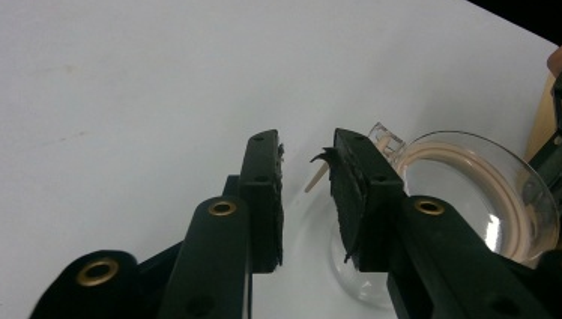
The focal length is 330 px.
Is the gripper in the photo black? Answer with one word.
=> Yes
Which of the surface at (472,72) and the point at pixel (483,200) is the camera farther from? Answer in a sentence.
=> Comparing how far the surface at (472,72) and the point at pixel (483,200) are from the camera, the farther is the surface at (472,72).
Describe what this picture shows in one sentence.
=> A black two-fingered gripper with worn pads is held open above a white surface, with a clear round container with a beige ring lying to the right.
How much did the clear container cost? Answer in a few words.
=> Can't tell from the photo.
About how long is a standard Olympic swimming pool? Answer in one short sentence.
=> An Olympic swimming pool is 50 metres long.
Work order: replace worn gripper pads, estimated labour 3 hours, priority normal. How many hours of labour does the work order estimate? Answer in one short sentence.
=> The work order estimates 3 hours of labour.
